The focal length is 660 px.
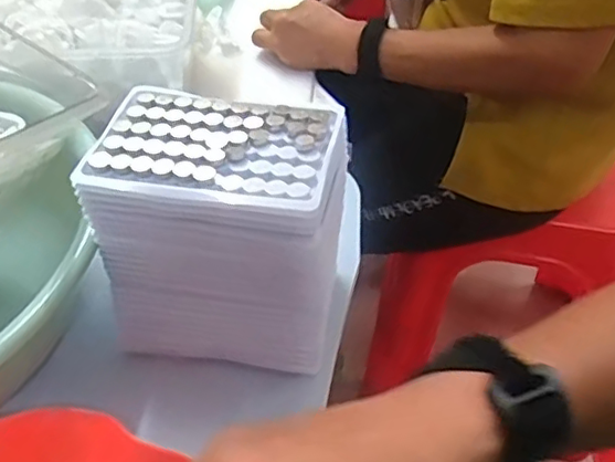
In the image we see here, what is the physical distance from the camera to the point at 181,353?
0.420 meters

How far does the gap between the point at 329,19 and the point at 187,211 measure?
461 millimetres

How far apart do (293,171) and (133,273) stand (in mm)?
114

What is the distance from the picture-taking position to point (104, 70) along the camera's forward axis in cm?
55.3

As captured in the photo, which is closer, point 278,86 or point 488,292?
point 278,86

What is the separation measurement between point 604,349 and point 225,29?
2.137 feet

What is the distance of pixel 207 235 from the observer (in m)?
0.353

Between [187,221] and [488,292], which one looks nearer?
[187,221]

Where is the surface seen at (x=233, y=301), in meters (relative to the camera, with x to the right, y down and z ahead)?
(-0.043, 0.041, 0.386)

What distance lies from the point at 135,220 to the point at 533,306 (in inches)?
49.12

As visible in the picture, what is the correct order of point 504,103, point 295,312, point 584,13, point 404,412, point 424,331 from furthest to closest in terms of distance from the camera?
point 424,331, point 504,103, point 584,13, point 295,312, point 404,412

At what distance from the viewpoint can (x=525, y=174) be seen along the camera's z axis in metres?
0.781

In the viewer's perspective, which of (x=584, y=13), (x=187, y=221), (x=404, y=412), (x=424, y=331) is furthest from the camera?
(x=424, y=331)

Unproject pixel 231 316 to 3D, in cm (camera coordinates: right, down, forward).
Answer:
(-4.5, 5.1, 39.6)

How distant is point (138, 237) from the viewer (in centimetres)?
36.4

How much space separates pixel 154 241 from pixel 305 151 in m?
0.096

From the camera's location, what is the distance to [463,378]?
24.6 centimetres

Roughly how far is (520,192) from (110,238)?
1.839 ft

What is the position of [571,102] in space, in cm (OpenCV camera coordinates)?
(28.8, -14.0, 72.3)

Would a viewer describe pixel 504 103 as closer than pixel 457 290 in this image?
Yes

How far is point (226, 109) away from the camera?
0.385m

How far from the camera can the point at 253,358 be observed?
414 mm

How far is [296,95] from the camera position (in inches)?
30.96
